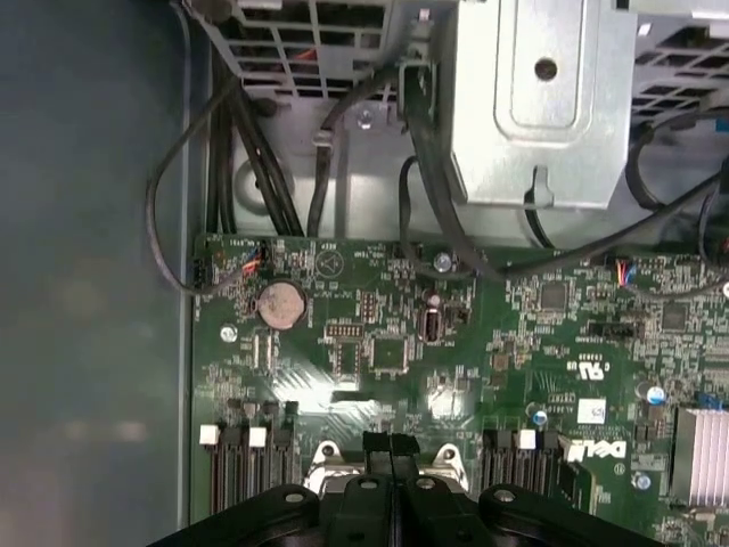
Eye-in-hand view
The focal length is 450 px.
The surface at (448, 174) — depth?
The camera is 5.0 in from the surface at (448, 174).
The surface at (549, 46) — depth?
The camera is 4.7 in from the surface at (549, 46).
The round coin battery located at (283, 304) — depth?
The camera is 7.8 in from the round coin battery located at (283, 304).
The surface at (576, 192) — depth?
The camera is 4.8 in from the surface at (576, 192).
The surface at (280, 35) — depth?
The camera is 5.7 in from the surface at (280, 35).
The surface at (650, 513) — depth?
The camera is 8.5 in from the surface at (650, 513).
